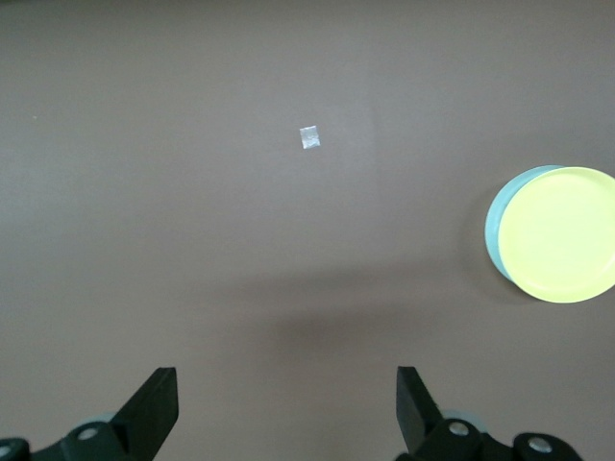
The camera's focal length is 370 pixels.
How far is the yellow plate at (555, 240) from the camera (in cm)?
49.5
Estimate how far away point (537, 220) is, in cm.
49.9
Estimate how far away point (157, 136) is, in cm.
54.9
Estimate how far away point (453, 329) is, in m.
0.552
